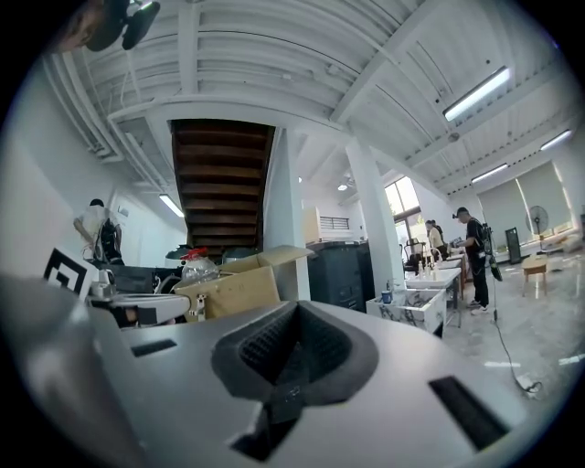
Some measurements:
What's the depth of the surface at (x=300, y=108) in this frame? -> approximately 1.3m
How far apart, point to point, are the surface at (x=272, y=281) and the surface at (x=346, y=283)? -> approximately 0.8m
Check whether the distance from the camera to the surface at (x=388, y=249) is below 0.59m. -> no
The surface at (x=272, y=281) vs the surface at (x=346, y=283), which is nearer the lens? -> the surface at (x=272, y=281)
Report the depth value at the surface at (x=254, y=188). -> approximately 2.0m
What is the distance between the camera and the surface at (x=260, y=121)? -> approximately 1.3m
